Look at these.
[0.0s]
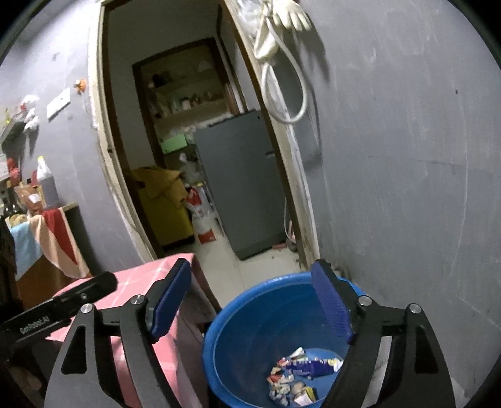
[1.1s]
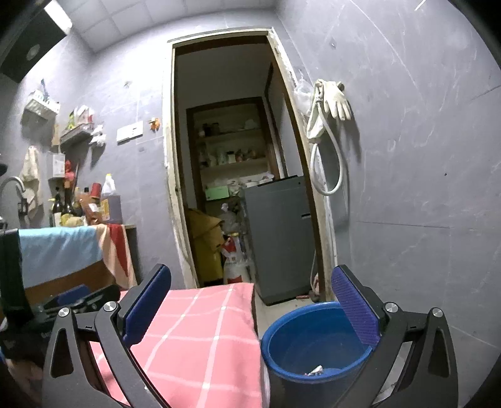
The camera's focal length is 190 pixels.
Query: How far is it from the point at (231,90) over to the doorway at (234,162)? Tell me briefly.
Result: Approximately 88.4 centimeters.
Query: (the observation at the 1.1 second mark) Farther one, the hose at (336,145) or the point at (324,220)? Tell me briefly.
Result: The point at (324,220) is further away.
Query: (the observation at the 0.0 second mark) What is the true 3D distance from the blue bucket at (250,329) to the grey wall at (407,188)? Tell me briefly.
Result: Close to 49.5 centimeters.
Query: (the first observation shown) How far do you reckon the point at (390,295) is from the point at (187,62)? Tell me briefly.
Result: They're about 248.4 centimeters apart.
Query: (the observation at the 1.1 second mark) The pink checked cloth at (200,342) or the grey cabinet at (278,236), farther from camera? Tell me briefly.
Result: Looks like the grey cabinet.
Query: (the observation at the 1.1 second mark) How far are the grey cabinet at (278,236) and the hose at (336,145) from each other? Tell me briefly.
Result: 70.1 centimeters or so.
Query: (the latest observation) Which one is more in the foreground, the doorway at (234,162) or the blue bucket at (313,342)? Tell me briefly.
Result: the blue bucket
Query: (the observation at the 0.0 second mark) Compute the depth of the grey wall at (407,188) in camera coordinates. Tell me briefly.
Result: Around 35.9 centimeters.
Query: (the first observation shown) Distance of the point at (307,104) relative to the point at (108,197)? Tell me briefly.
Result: Straight line: 89.3 centimeters.
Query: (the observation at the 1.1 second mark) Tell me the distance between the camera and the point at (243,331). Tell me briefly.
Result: Maybe 30.0 centimeters.
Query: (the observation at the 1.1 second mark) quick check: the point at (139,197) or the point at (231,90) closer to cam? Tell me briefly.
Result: The point at (139,197), it seems.
